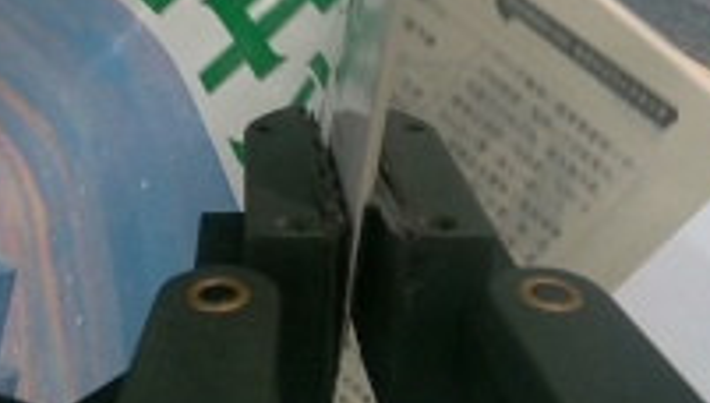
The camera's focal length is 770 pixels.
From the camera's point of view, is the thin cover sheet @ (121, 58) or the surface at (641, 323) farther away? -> surface at (641, 323)
